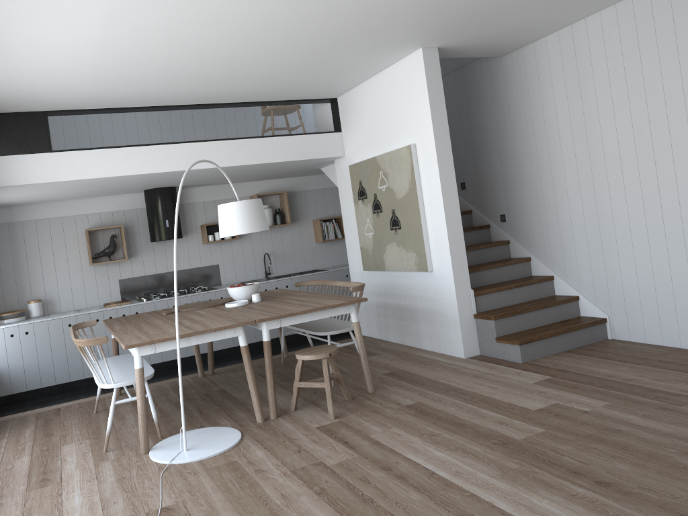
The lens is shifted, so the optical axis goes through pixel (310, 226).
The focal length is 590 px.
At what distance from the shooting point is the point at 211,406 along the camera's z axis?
4.94 m

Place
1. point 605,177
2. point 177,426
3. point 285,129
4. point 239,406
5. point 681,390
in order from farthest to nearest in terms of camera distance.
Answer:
point 285,129, point 605,177, point 239,406, point 177,426, point 681,390

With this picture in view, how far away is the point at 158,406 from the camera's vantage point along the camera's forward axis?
518 centimetres

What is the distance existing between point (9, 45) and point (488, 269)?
4.56 meters

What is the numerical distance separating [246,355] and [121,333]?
1.04 m

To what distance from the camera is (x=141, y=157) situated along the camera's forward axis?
6084 millimetres

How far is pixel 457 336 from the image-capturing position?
17.8ft

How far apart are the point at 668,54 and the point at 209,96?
408cm

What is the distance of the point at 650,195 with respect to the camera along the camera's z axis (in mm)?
4824

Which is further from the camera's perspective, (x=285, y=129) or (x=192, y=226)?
(x=192, y=226)

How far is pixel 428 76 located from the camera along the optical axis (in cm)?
539

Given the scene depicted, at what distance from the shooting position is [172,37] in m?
4.25

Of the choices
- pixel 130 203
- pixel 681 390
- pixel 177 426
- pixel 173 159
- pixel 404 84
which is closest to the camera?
pixel 681 390

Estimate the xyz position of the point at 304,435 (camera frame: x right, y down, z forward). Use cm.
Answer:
(-3, 139, 393)

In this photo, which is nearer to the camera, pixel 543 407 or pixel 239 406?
pixel 543 407

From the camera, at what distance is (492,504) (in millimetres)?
2684

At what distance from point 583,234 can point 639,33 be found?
178 centimetres

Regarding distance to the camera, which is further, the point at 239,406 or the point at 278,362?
the point at 278,362

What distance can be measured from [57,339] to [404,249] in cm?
413

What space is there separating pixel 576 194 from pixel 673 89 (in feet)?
4.11

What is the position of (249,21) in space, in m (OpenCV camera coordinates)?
(-0.42, -1.43, 4.15)

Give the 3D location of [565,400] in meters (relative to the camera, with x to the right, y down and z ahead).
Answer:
(1.69, 1.15, 3.91)

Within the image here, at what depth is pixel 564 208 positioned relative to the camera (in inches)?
222
